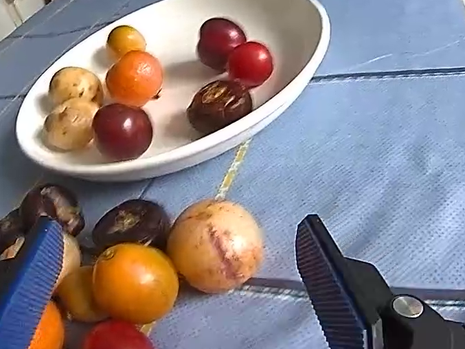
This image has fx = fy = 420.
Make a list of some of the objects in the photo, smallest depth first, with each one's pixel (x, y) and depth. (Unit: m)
round beige fruit: [216, 246], 0.172 m
dark brown mushroom: [137, 220], 0.216 m
dark brown mushroom: [54, 200], 0.243 m
dark brown mushroom: [218, 104], 0.256 m
orange tangerine: [136, 78], 0.310 m

